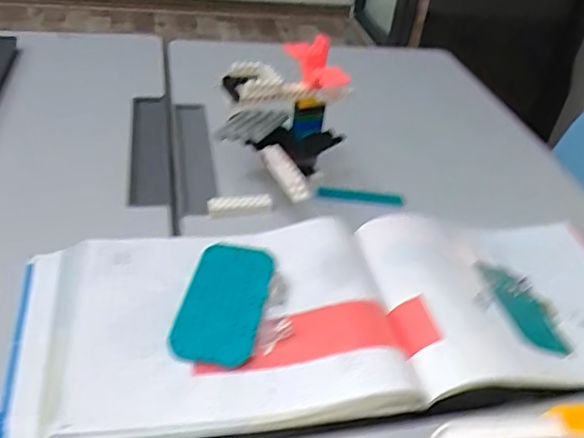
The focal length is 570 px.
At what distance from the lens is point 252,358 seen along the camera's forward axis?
1.360 feet

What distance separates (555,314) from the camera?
49.9 centimetres

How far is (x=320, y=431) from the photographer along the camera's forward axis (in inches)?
15.40

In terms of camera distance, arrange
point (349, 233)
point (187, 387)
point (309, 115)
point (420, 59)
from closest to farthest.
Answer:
point (187, 387), point (349, 233), point (309, 115), point (420, 59)

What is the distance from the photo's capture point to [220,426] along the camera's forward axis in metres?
0.38

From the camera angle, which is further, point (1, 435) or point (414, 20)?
point (414, 20)

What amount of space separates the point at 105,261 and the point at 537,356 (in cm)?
36.5

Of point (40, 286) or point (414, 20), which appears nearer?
point (40, 286)

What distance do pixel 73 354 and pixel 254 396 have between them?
136 mm

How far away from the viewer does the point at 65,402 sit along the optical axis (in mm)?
373

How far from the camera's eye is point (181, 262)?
18.83 inches

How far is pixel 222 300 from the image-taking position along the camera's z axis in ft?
1.47

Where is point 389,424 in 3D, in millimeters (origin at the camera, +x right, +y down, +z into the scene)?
(68, 144, 398)

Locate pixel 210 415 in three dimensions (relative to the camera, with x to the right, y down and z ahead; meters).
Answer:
(-0.054, 0.130, 0.376)

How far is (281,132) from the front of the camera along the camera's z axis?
23.79 inches

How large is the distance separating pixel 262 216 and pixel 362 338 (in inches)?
7.01

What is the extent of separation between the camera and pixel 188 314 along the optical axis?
43.5cm

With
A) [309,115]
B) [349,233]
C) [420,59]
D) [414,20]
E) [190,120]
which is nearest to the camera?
[349,233]

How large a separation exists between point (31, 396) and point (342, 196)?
35.4 cm

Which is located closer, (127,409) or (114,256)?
(127,409)

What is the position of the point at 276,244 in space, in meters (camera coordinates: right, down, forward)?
(-0.014, 0.023, 0.507)

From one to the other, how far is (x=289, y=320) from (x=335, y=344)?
0.133 feet

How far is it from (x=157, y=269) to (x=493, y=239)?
12.80 inches
